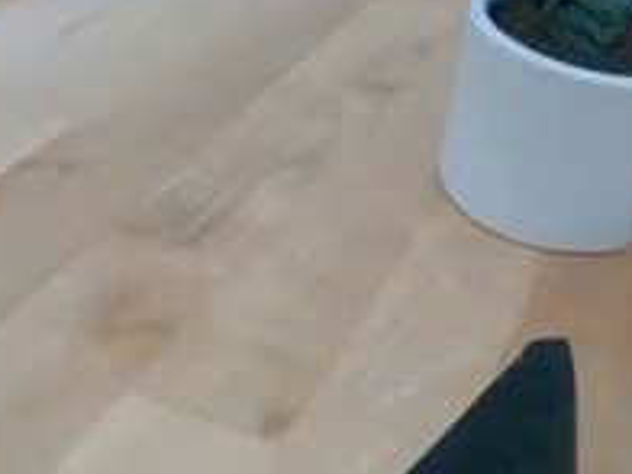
lens-to-pixel (578, 201) distance - 38.2 centimetres
front-most of pixel (607, 298), pixel (307, 62) - Pixel (607, 298)
pixel (591, 449) depth from viewpoint - 31.1 centimetres
closer to camera (pixel (172, 307) vs pixel (162, 446)) - Pixel (162, 446)
pixel (485, 285) camera range - 37.4 centimetres
pixel (172, 307) ↔ pixel (591, 449) distance - 14.0 centimetres
